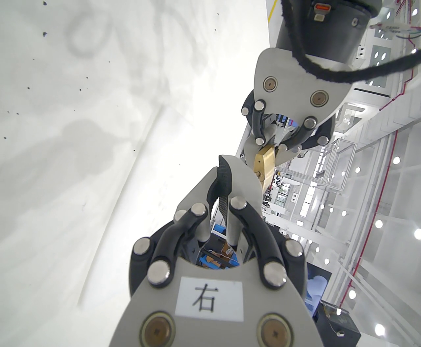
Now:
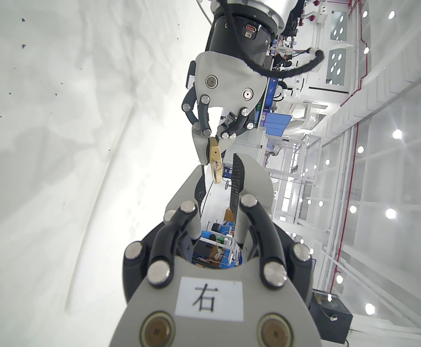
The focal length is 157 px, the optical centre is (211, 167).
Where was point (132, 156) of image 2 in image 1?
[156, 156]
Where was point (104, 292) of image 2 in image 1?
[118, 288]
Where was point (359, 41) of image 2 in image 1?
[407, 41]
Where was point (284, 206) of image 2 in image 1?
[303, 211]
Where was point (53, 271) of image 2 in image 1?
[69, 269]
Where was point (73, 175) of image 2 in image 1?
[96, 176]
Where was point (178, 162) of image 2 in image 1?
[202, 163]
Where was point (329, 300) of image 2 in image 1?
[338, 314]
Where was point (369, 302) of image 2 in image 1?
[380, 323]
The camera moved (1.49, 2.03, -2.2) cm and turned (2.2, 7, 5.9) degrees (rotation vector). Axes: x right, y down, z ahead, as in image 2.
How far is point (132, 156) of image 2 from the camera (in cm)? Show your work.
In image 1: (156, 156)
Lens distortion: small
With the camera's turn undone = (156, 156) rotated by (-2.2, -7, -5.9) degrees = (133, 169)
Parallax in y = 169 - 156 = 13 px
Pixels from centre = 169 - 167 = 2 px
Depth = (focal length · move down - pixels from centre · move ahead) / parallax = (157 · 2.03 - 2 · (-2.2)) / 13 = (318.71 - (-4.4)) / 13 = 323.11 / 13 = 24.9 cm
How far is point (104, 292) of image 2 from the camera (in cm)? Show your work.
In image 1: (118, 288)
Lens distortion: too large to triangulate
Depth ≈ 23.8 cm
